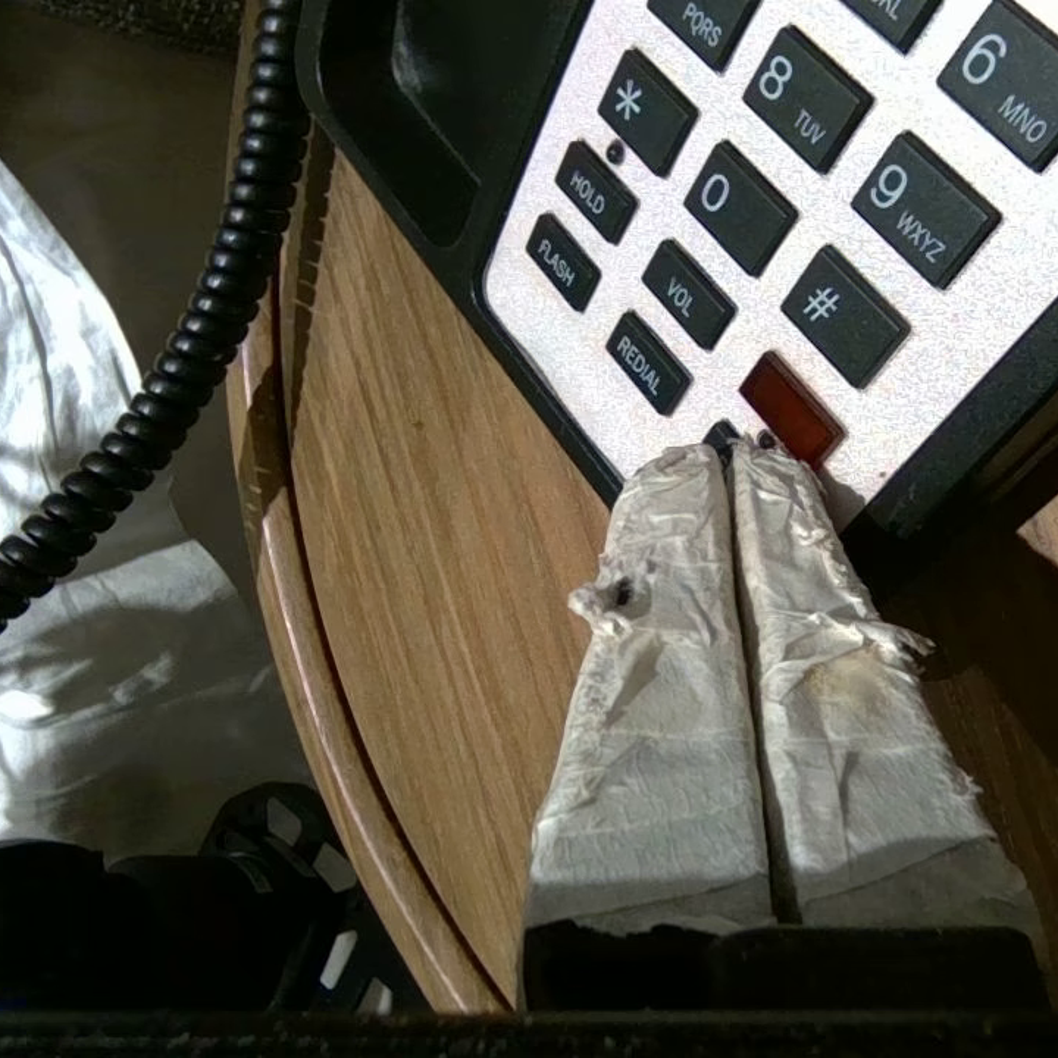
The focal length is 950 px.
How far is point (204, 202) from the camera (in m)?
0.434
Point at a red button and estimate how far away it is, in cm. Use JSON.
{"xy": [804, 428], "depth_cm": 11.9}
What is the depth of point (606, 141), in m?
0.131
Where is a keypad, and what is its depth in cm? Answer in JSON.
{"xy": [647, 112], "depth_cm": 12.4}
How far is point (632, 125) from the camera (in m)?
0.126
